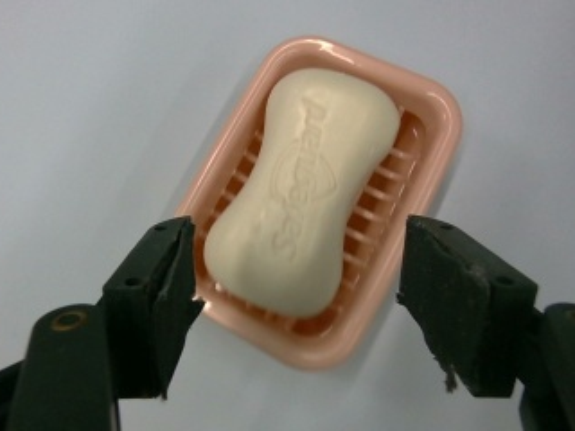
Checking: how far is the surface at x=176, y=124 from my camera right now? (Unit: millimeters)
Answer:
approximately 203 millimeters
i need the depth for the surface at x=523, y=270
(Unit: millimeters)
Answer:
approximately 177 millimeters
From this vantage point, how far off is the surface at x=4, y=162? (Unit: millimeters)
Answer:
approximately 207 millimeters
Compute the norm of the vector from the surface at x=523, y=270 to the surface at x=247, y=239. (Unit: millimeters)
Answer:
approximately 126 millimeters
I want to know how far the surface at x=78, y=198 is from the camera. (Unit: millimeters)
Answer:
approximately 199 millimeters
